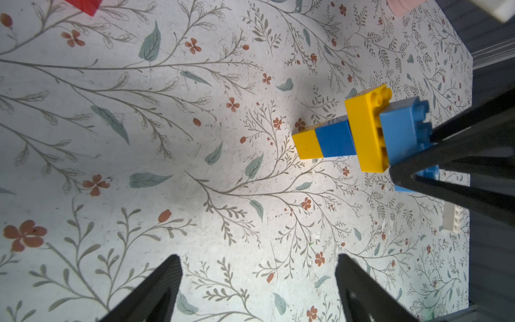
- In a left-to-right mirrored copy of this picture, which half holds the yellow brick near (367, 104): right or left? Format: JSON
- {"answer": "left"}
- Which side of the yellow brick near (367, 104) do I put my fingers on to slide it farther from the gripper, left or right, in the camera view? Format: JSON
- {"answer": "left"}
